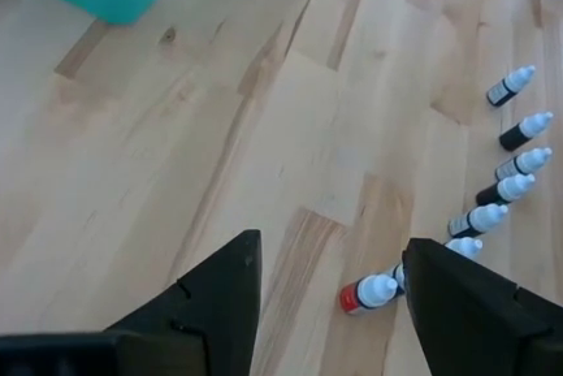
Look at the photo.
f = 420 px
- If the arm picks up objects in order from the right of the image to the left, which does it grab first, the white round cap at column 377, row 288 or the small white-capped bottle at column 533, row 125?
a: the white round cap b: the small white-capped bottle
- b
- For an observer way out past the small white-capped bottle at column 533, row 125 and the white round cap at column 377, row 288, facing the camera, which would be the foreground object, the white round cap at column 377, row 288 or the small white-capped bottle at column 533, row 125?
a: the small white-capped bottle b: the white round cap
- a
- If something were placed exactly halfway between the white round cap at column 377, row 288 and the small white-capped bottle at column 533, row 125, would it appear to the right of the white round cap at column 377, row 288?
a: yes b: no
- a
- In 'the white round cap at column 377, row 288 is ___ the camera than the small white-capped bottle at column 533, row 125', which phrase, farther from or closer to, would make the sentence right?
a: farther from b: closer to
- b
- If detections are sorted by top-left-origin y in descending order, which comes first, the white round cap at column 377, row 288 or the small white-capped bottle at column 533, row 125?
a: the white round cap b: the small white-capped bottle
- a
